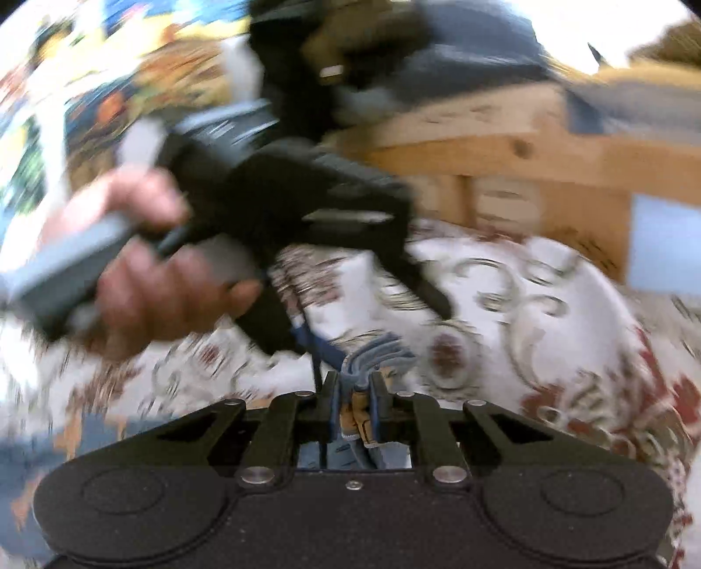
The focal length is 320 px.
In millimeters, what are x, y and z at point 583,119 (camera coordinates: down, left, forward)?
(-204, -257, 256)

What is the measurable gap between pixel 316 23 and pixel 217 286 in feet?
1.597

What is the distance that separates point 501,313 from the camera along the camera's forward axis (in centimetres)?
23.2

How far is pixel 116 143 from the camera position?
652mm

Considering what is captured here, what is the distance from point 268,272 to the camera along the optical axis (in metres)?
0.172

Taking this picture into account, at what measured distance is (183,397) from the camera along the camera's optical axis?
1.097 feet

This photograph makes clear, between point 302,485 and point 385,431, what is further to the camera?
point 385,431

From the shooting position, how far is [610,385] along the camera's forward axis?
0.473 feet

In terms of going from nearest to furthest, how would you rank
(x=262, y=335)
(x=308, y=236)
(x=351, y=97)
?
(x=308, y=236)
(x=262, y=335)
(x=351, y=97)

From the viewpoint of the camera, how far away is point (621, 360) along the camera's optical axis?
140mm

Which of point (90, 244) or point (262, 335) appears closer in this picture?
point (90, 244)

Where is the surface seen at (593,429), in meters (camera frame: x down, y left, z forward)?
(0.073, -0.136, 0.138)

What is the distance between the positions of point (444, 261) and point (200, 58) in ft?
3.021

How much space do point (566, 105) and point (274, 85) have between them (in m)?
0.492

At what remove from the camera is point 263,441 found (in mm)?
68

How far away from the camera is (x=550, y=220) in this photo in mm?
335

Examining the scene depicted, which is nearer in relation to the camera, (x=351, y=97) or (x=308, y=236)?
(x=308, y=236)

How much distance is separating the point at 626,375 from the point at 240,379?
13.71 inches

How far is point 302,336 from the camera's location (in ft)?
0.643

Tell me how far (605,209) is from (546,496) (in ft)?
1.124

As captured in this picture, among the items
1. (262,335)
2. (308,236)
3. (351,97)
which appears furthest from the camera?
(351,97)

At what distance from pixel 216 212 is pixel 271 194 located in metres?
0.031

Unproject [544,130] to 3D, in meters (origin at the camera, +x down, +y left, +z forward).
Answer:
(-0.206, -0.229, 0.305)
